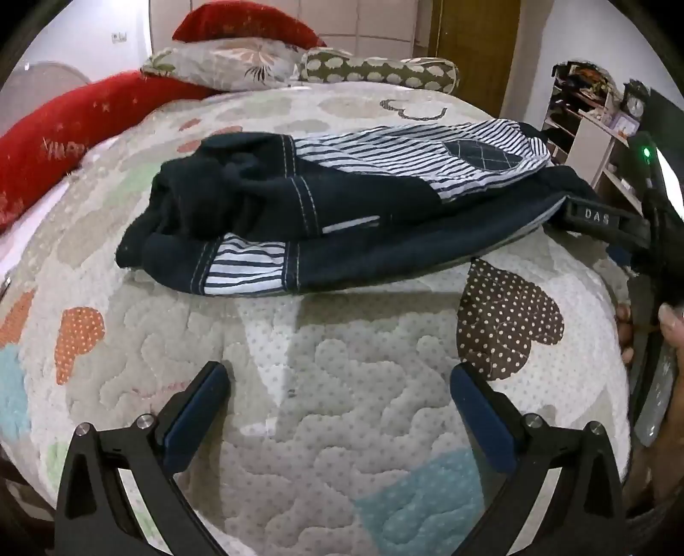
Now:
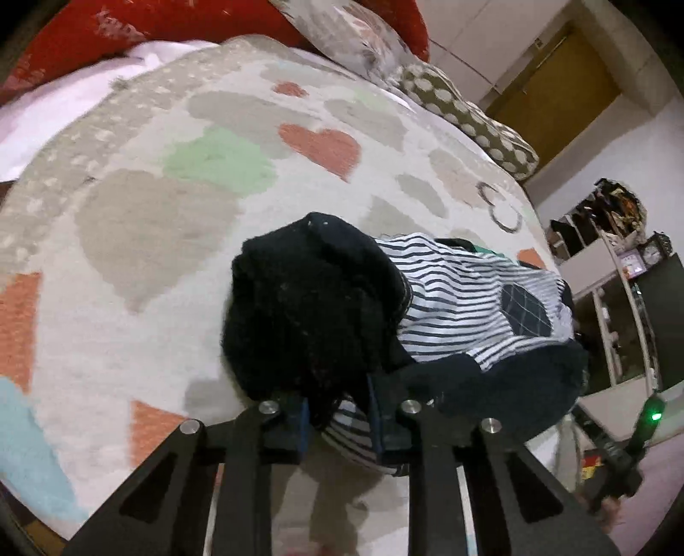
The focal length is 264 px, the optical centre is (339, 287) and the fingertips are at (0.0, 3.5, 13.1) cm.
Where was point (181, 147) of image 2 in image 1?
[114, 189]
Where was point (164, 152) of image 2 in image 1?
[104, 196]
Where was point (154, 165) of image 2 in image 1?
[99, 205]
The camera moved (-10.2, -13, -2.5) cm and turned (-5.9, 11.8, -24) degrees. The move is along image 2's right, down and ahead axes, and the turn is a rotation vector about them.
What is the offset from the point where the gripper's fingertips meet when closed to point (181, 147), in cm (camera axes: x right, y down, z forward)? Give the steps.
In image 1: (114, 189)
Lens distortion: too large to triangulate
Depth ~ 16.8 cm
Right of the camera ~ -13.2 cm
Down from the camera ~ -11.7 cm
From the fingertips = (right, down, depth) - fingertips = (-13.2, -11.7, 16.8) - (0.0, 3.5, 13.1) = (-13.2, -15.2, 3.7) cm
If I closed now, would that point be between the fingertips? no
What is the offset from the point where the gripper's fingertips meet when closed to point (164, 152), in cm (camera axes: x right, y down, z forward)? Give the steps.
In image 1: (104, 196)
Lens distortion: too large to triangulate
Depth ~ 15.9 cm
Right of the camera ~ -14.3 cm
Down from the camera ~ -11.1 cm
From the fingertips = (right, down, depth) - fingertips = (-14.3, -11.1, 15.9) - (0.0, 3.5, 13.1) = (-14.3, -14.6, 2.8) cm
If I closed now, would that point be between the fingertips? no
